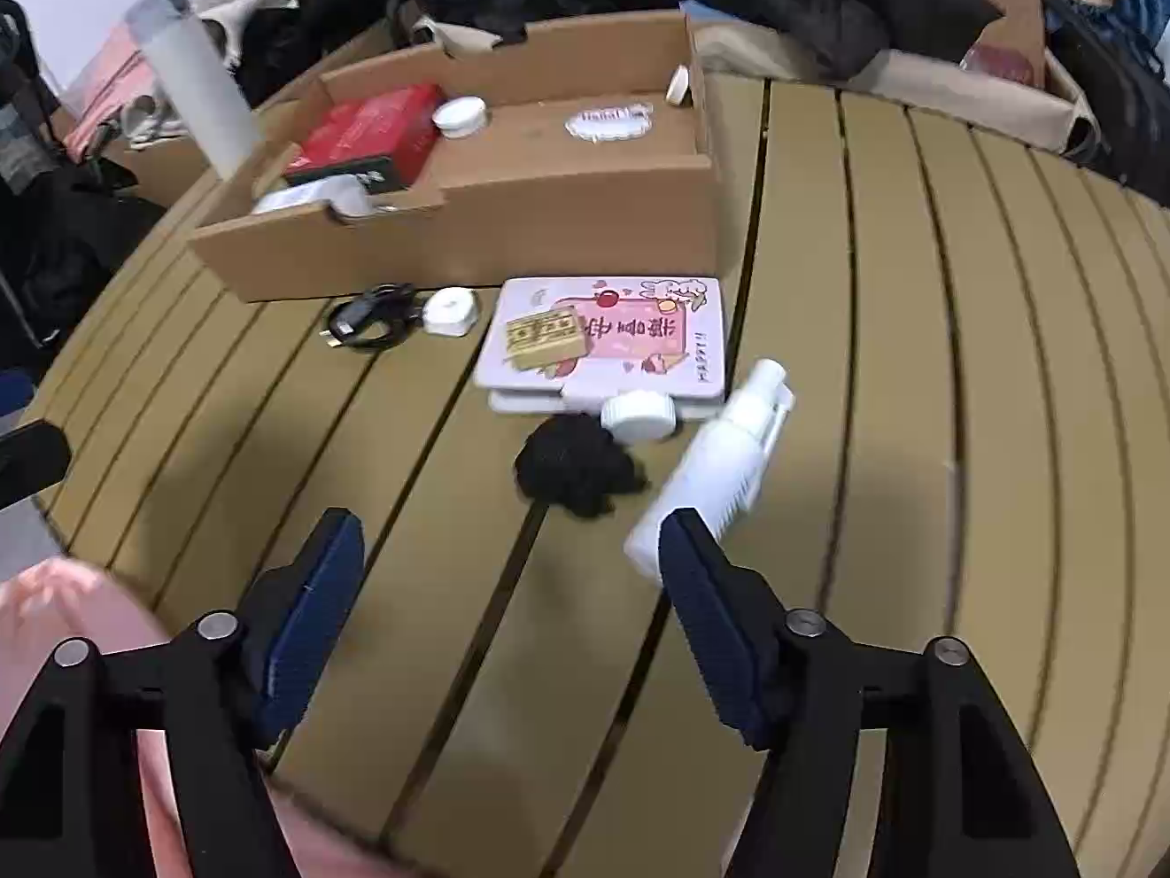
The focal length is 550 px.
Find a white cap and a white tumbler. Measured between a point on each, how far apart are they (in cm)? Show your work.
White cap: pixel (641, 415), depth ~ 20.0 cm
White tumbler: pixel (198, 79), depth ~ 38.0 cm
Gap in the image plane ~ 43.5 cm
Depth gap = 38.0 - 20.0 = 18.0 cm
Total distance = sqrt(gap in the image plane**2 + depth gap**2) = sqrt(43.5**2 + 18.0**2) = 47.1 cm
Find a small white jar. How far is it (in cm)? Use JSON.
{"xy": [460, 114], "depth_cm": 38.3}
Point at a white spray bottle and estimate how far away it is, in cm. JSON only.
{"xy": [716, 464], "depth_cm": 18.0}
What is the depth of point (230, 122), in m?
0.426
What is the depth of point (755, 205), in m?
0.289
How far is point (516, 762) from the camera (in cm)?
15.8
